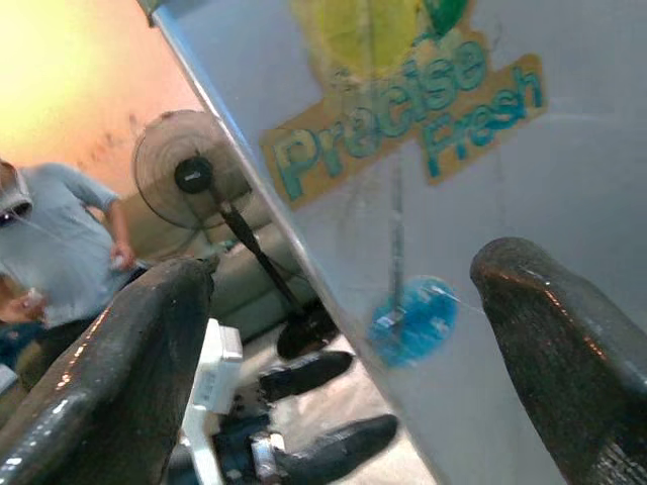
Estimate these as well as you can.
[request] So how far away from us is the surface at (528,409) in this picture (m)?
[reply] 0.082m
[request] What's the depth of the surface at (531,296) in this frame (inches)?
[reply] 3.0in
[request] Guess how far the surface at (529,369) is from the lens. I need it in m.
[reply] 0.078m
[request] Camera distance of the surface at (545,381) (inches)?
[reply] 2.9in
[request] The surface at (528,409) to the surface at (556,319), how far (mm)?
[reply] 25mm
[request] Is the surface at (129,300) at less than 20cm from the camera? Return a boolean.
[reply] true
